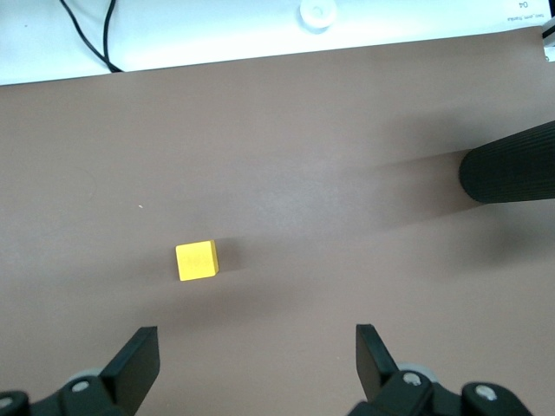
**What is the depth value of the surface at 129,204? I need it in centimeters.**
51.3 cm

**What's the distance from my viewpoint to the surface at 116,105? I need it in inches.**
20.5 in

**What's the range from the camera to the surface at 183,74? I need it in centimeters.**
53.1 cm

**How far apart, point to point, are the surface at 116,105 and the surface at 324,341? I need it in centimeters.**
49.1 cm

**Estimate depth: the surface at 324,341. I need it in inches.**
20.6 in

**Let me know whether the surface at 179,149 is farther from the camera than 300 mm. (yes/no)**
yes

